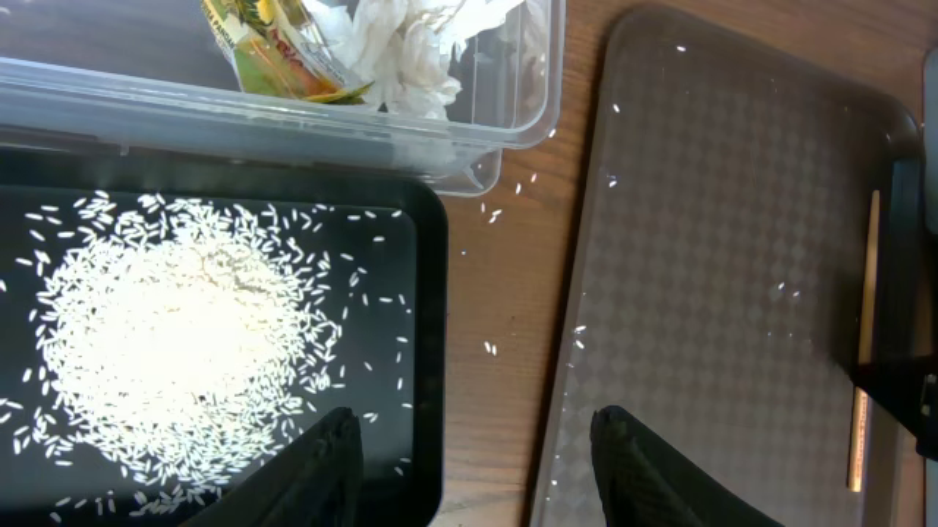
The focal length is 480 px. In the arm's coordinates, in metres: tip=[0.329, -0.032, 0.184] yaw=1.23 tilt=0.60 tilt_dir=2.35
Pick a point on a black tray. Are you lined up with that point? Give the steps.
Black tray: at (44, 177)
Where the gripper would land if lowered vertically: (377, 346)
Offset right in the picture ≈ -0.165 m
Offset up in the picture ≈ 0.085 m
Picture right, in the arm's axes = (cos(yaw), sin(yaw)) = (cos(1.23), sin(1.23)) = (0.334, 0.942)
Picture up, in the arm's axes = (-sin(yaw), cos(yaw)) = (-0.942, 0.334)
Move = offset right × picture right + offset up × picture up = -0.165 × (0.334, 0.942) + 0.085 × (-0.942, 0.334) = (-0.135, -0.127) m
Goal = tip + move = (0.329, -0.032) + (-0.135, -0.127) = (0.194, -0.159) m
Distance to move = √((-0.135)² + (-0.127)²) = 0.185 m
Lined up (within 0.02 m)? 0.185 ≥ 0.02, so no
